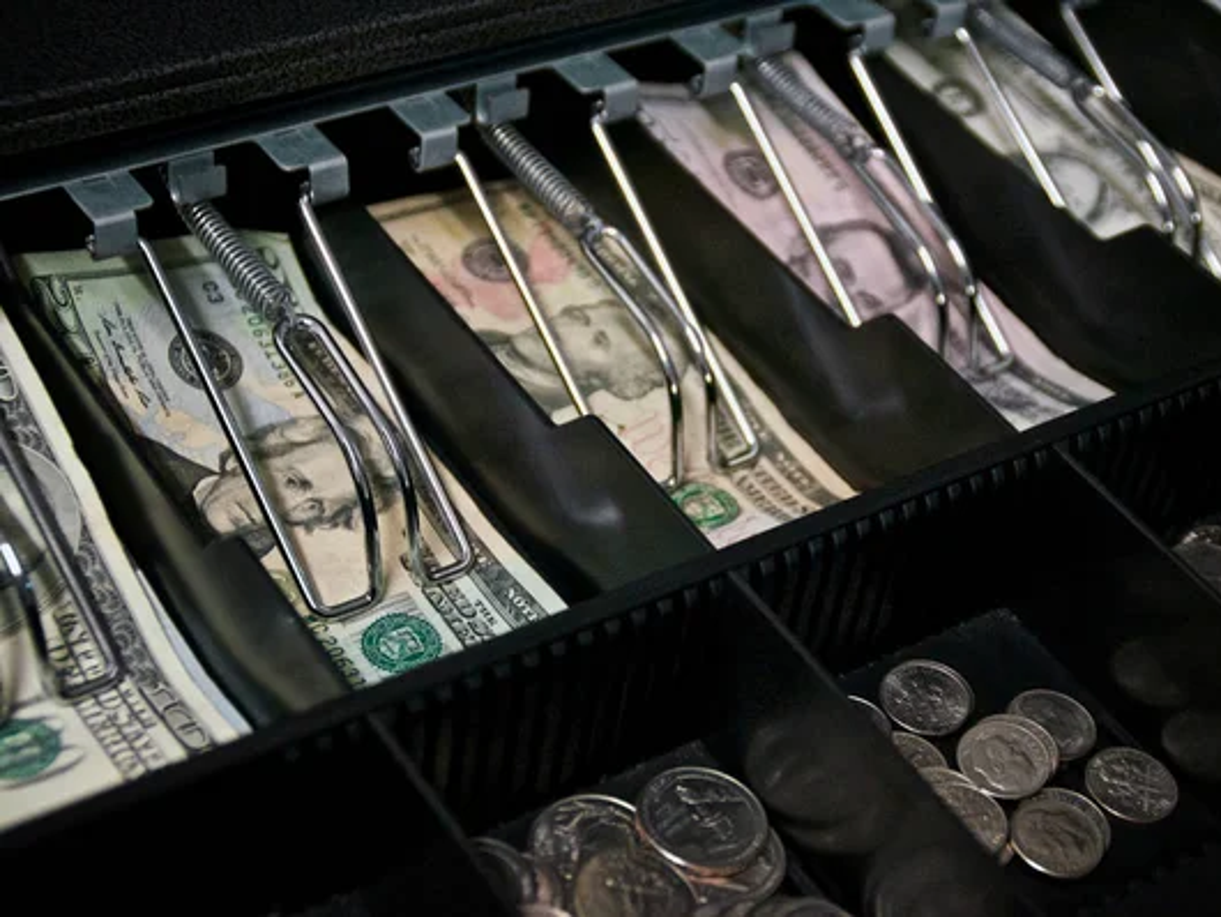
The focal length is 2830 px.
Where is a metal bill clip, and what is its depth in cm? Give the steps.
Pixel: (307, 372)
Opposite edges: (178, 160), (381, 593)
Size in pixels = √((381 - 178)² + (593 - 160)²) = 478 px
Actual size ≈ 9.4 cm
Distance from the camera = focal length × actual size / size in pixels = 2830 × 9.4 / 478 = 55.7 cm
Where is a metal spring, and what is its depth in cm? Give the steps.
Pixel: (238, 261)
Opposite edges: (187, 203), (286, 314)
Size in pixels = √((286 - 187)² + (314 - 203)²) = 149 px
Actual size ≈ 2.9 cm
Distance from the camera = focal length × actual size / size in pixels = 2830 × 2.9 / 149 = 55.1 cm
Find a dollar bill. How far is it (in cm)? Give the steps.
Pixel: (282, 450)
Opposite edges: (70, 252), (475, 643)
Size in pixels = √((475 - 70)² + (643 - 252)²) = 563 px
Actual size ≈ 11.2 cm
Distance from the camera = focal length × actual size / size in pixels = 2830 × 11.2 / 563 = 56.3 cm
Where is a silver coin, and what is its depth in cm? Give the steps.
Pixel: (701, 821)
Opposite edges: (639, 793), (763, 844)
Size in pixels = √((763 - 639)² + (844 - 793)²) = 134 px
Actual size ≈ 2.4 cm
Distance from the camera = focal length × actual size / size in pixels = 2830 × 2.4 / 134 = 50.7 cm
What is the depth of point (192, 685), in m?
0.51
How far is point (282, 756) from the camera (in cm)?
46.3
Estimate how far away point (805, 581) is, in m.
0.52
